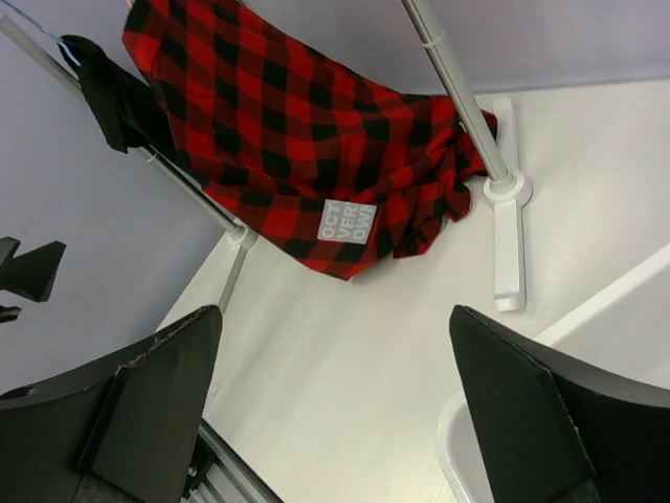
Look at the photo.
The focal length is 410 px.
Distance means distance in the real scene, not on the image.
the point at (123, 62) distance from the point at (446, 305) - 72.5 cm
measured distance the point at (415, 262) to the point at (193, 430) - 50.7 cm
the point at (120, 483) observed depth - 7.9 cm
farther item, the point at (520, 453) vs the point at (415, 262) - the point at (415, 262)
